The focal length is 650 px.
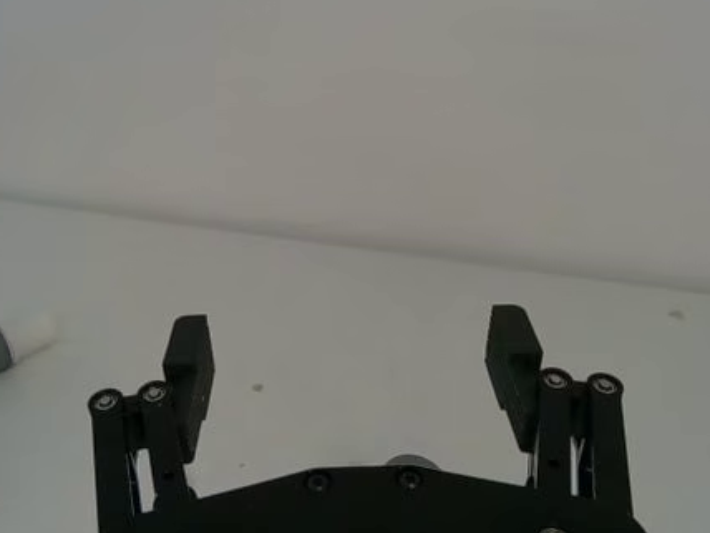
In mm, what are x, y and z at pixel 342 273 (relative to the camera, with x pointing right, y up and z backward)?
(-9, -4, -466)

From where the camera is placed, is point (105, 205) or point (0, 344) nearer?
point (0, 344)

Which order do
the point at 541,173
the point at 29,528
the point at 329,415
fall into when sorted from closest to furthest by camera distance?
the point at 29,528 → the point at 329,415 → the point at 541,173

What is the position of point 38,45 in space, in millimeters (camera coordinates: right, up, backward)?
(-233, 163, -462)

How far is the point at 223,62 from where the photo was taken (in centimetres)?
44.5

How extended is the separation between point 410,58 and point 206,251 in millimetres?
200

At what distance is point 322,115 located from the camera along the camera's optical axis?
17.84 inches

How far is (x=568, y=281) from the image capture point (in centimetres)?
47.5

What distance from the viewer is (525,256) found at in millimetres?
485

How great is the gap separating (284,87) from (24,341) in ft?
0.77

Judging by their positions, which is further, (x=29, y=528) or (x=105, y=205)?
(x=105, y=205)

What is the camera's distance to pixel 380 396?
36.5 cm

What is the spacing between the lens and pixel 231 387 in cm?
36.1

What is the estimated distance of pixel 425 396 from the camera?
1.207 ft

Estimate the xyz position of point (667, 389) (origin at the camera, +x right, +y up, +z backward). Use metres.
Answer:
(0.182, -0.071, -0.388)

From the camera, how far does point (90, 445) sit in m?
0.32

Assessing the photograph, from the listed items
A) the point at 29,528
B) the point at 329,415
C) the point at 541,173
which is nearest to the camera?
the point at 29,528

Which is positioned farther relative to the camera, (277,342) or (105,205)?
(105,205)

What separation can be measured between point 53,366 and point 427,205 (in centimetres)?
27.0

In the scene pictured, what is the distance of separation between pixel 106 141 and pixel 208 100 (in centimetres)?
9.8

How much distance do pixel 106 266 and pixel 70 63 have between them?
155mm

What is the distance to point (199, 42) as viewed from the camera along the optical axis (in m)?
0.44

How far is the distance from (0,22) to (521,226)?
16.02 inches
